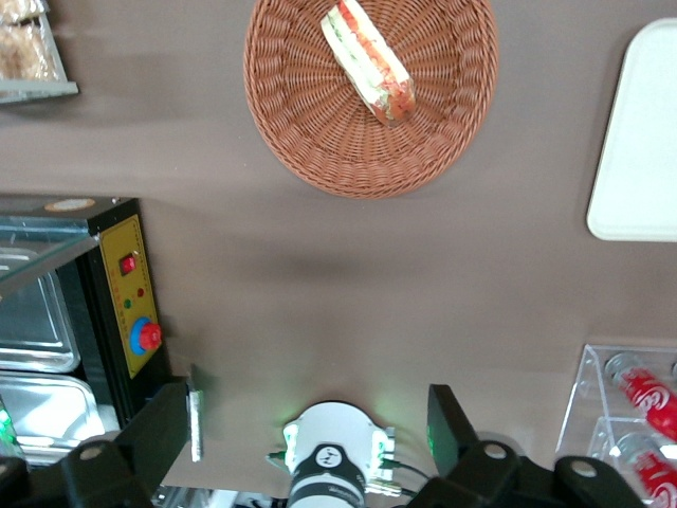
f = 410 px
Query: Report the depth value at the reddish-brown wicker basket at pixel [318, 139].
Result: 54.9 cm.
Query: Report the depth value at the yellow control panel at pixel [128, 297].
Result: 61.3 cm.
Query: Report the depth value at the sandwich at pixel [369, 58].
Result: 44.7 cm.
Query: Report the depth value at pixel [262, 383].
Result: 73.7 cm.
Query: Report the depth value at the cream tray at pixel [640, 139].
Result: 51.7 cm.
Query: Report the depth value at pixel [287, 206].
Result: 60.2 cm.
